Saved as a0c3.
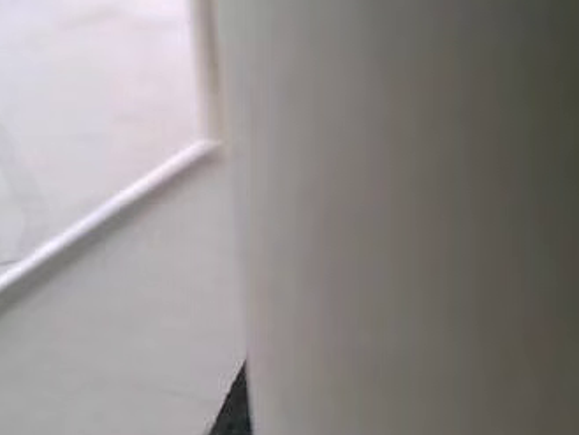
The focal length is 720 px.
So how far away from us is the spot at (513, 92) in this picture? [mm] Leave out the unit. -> 45
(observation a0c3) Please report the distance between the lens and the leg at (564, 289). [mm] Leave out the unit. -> 46
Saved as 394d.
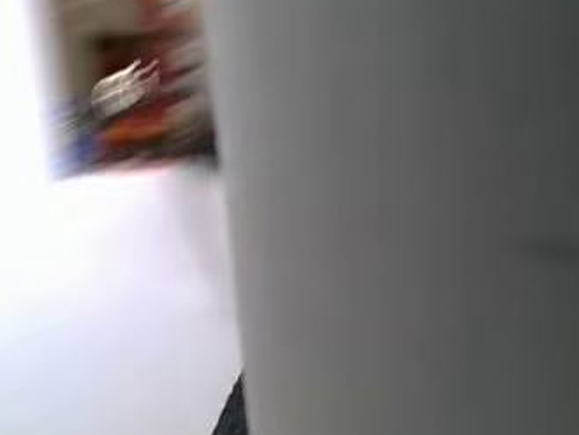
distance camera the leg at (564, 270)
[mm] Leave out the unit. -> 47
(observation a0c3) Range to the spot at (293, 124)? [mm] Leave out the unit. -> 53
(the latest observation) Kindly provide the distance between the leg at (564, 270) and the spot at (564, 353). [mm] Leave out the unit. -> 6
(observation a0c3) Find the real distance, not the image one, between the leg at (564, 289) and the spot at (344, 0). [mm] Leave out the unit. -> 25
